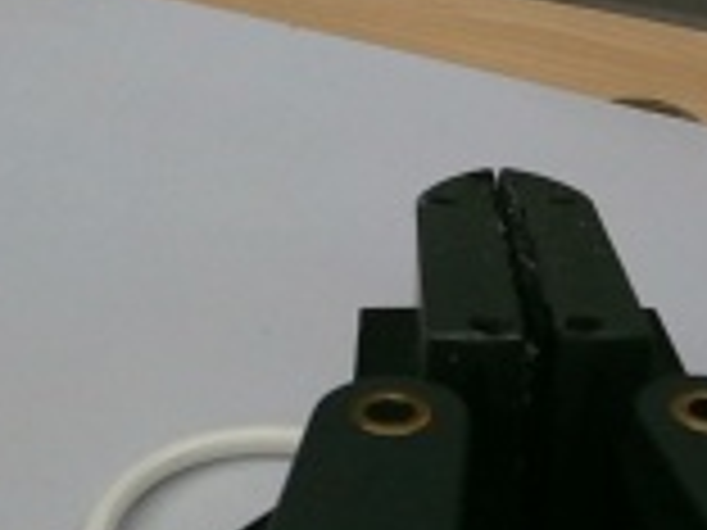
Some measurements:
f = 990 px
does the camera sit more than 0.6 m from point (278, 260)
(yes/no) No.
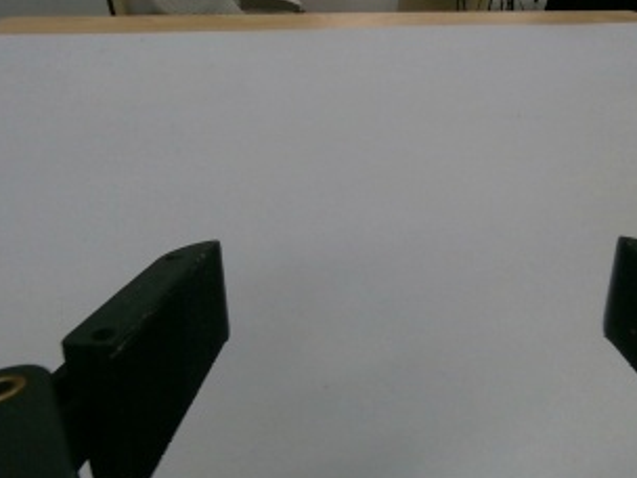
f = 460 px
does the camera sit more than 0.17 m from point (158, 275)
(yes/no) No.
